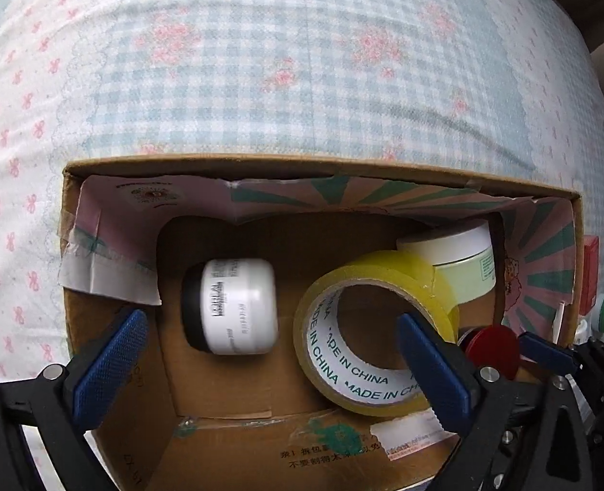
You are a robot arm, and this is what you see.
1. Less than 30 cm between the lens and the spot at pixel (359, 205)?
Yes
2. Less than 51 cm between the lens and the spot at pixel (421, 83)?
Yes
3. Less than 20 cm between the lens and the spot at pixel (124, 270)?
Yes
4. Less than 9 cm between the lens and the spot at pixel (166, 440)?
No
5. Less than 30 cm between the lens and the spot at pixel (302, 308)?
Yes
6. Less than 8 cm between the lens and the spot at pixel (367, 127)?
No
